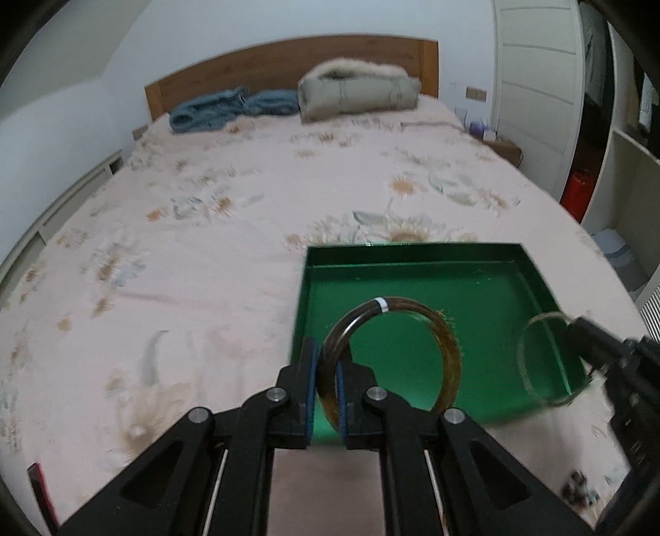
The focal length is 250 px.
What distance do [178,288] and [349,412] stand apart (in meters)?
0.33

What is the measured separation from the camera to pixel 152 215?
1.637 ft

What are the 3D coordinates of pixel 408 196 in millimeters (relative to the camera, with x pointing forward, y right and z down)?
(438, 152, -151)

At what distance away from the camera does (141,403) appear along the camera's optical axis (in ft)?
0.64

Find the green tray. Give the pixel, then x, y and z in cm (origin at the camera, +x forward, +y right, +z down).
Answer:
[416,330], at (24.7, 9.3, 5.4)

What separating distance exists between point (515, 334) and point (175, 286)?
1.458ft

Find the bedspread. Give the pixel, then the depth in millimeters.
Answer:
(206, 247), 374 millimeters

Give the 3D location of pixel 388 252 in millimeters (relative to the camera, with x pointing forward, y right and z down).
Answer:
(308, 76, -31)

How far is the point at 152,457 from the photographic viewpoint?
0.143 ft

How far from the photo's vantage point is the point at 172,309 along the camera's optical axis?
0.945 ft

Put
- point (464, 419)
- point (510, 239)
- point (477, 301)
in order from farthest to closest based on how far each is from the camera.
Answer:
point (510, 239), point (477, 301), point (464, 419)

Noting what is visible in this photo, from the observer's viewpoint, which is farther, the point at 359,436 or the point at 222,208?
the point at 222,208

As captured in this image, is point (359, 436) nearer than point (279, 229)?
Yes

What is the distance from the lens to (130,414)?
18.3 cm

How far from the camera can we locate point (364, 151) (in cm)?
62.8

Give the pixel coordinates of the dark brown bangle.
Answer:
[392,354]

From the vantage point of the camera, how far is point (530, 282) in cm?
25.8

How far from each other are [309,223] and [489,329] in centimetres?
29.7

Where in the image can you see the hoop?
[544, 358]

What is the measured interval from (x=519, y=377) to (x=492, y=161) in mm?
696

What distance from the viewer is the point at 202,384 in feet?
0.71
